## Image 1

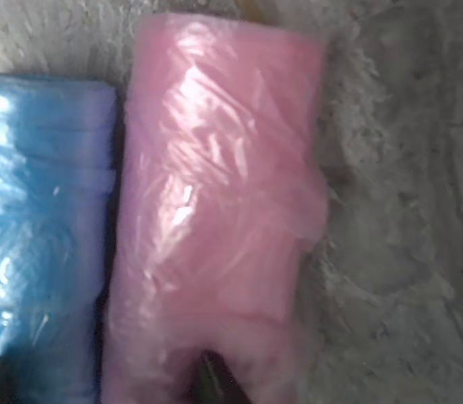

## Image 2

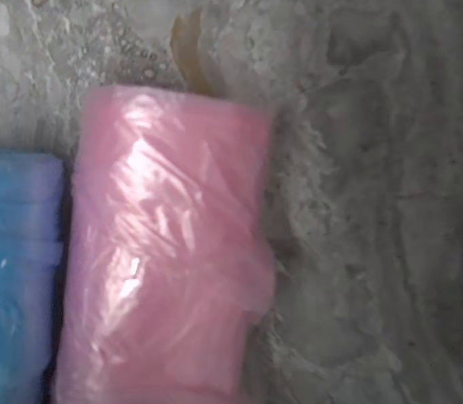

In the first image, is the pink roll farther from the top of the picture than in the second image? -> no
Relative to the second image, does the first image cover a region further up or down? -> down
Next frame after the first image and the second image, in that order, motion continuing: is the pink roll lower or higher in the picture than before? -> lower
